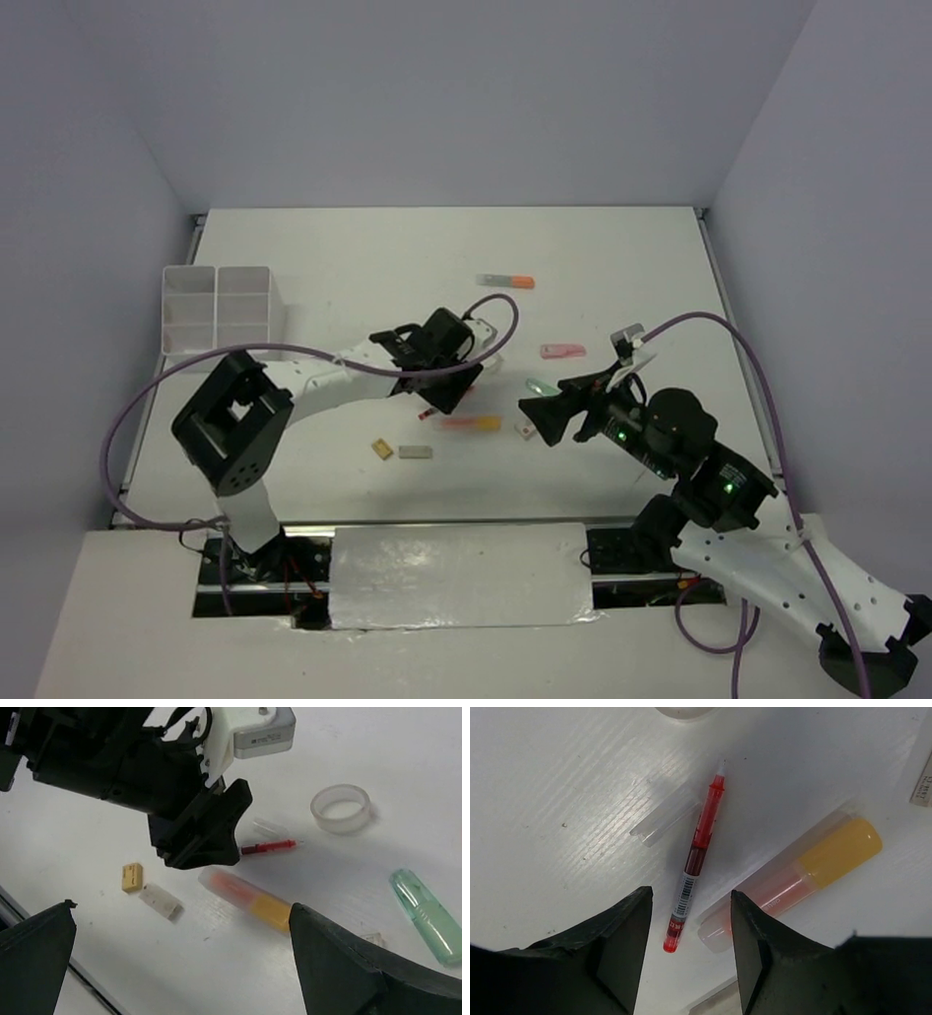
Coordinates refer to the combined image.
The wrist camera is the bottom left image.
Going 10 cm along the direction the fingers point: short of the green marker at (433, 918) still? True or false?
False
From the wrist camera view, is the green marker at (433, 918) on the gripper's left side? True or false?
False
